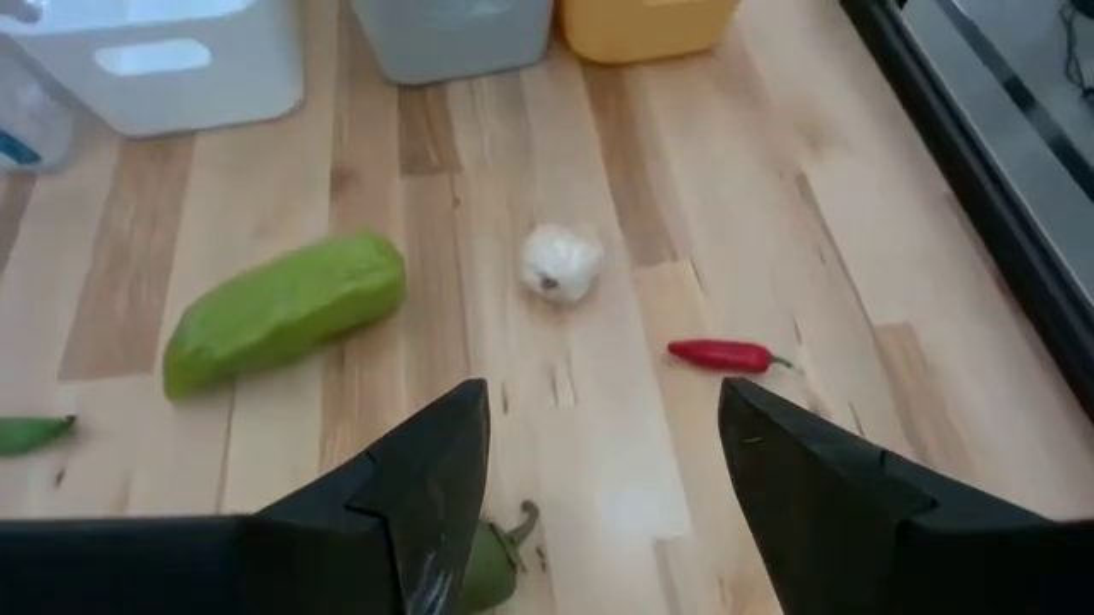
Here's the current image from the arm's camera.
If air were blown at the green cucumber from the outside inward toward the photo's middle, which way would the green cucumber be pushed, left or right?
Answer:
right
To drag the green cucumber toward the centre of the photo, which way should it be pulled, right or left?
Answer:
right
Should I advise someone starting from the garlic bulb to search to the left in the image for the red chili at (727, 356)?
Answer:
no
If x-coordinates increased from the right edge toward the left edge, would the red chili at (727, 356) have a lower x-coordinate than the garlic bulb?
Answer:
yes
